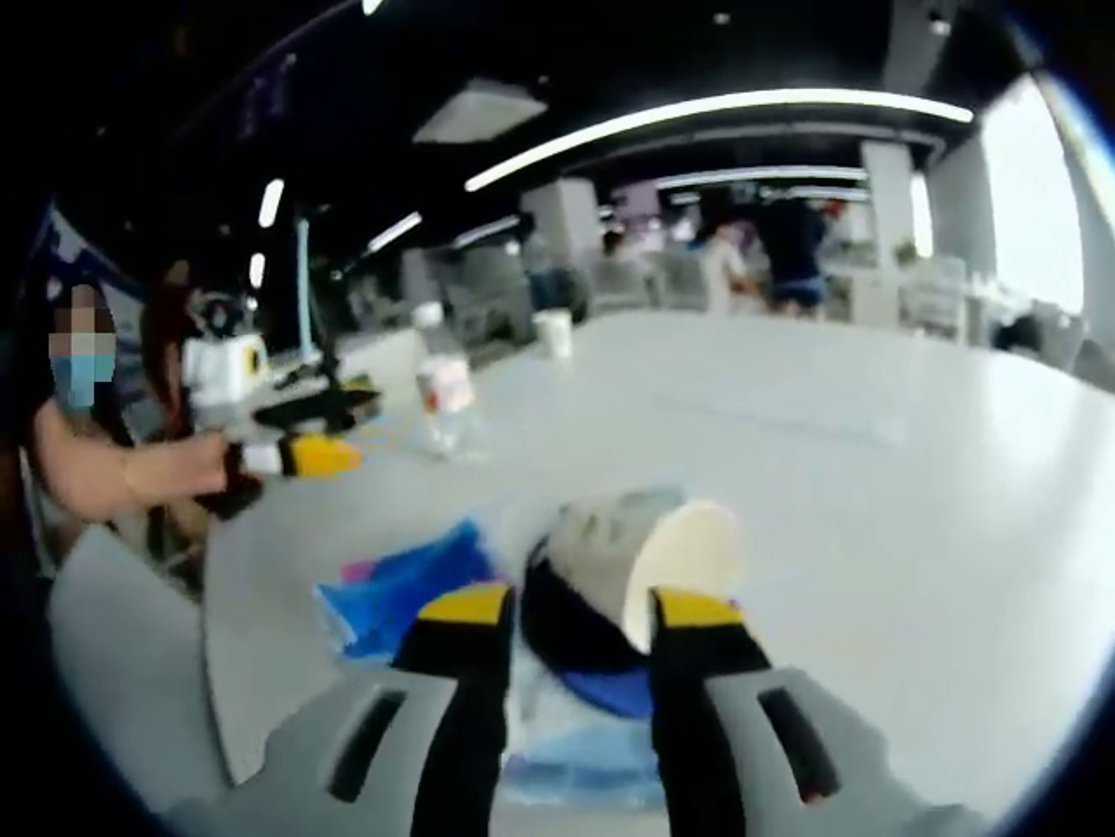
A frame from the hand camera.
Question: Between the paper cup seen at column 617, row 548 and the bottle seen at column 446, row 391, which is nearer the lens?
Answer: the paper cup

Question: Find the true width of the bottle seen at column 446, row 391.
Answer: 5.7 cm

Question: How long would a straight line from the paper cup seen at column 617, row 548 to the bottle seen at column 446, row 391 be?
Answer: 28.7 cm

